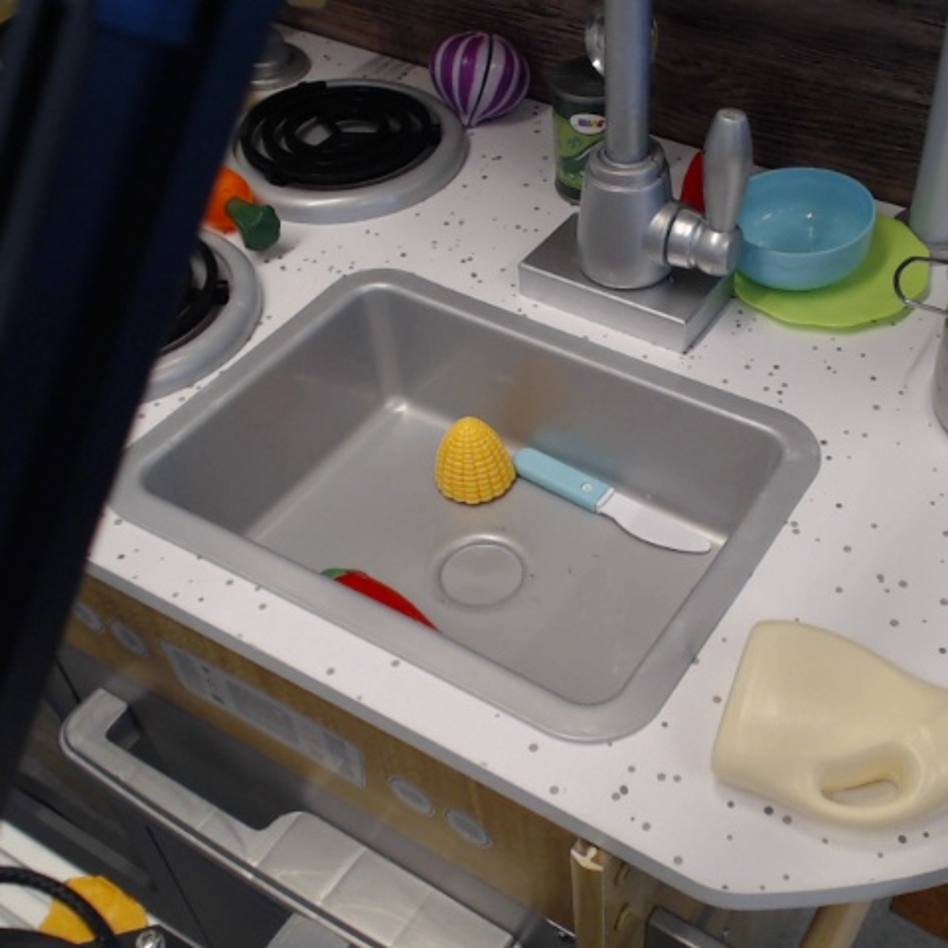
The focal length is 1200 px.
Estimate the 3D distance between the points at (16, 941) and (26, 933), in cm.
0.2
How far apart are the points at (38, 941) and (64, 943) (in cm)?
0.6
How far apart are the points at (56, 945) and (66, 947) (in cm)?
0.2
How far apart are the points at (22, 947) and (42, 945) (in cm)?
0.4
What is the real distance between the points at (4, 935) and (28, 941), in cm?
0.6
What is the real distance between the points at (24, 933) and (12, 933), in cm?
0.3
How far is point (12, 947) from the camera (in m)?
0.26
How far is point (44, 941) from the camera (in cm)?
26.5
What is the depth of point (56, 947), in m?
0.26
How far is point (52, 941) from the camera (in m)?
0.27
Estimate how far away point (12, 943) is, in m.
0.27
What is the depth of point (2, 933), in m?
0.27
